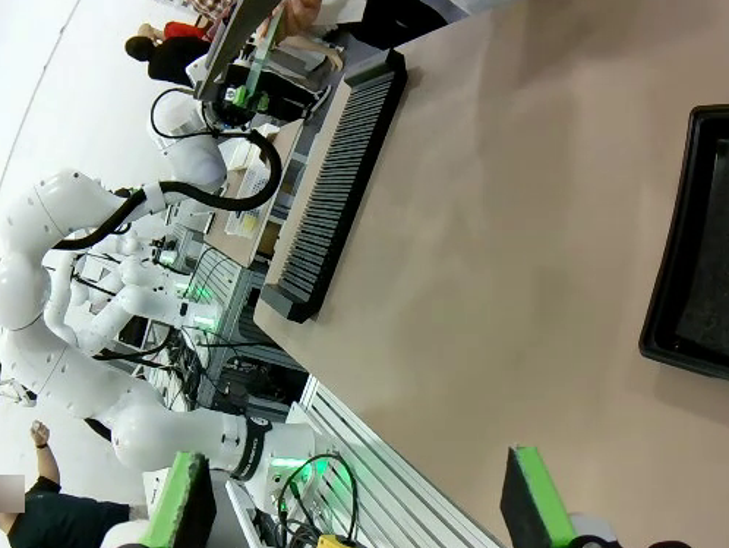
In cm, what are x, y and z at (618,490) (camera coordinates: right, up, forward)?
(18.3, -15.0, 32.4)

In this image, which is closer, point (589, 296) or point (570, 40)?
point (589, 296)

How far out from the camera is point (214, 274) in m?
2.297

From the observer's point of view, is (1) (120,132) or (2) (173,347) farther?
(1) (120,132)

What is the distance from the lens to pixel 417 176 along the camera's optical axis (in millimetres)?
716

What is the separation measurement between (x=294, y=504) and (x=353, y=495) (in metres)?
0.162

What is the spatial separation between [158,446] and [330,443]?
1.071ft

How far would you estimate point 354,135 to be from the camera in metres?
0.901

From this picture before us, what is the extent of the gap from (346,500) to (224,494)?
45.8 centimetres

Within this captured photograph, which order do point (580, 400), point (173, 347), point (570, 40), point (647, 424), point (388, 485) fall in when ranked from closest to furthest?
point (647, 424), point (580, 400), point (570, 40), point (388, 485), point (173, 347)

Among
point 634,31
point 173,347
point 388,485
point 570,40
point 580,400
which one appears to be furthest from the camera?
point 173,347

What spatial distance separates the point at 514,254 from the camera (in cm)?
50.6

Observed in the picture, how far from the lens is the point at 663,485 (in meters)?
0.295

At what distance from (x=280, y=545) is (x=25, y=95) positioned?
182.31 inches

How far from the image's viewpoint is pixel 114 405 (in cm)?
81.7

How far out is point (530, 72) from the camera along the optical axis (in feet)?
1.865

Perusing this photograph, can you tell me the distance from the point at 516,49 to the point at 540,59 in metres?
0.063

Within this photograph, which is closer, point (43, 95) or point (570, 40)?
point (570, 40)

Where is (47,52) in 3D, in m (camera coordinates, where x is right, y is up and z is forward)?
(-2.840, 2.078, 3.899)

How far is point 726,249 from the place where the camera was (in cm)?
29.8

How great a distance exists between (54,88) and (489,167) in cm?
477.1

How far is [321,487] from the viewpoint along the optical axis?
930 mm

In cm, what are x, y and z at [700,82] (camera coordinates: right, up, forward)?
(28.2, 16.4, 36.1)
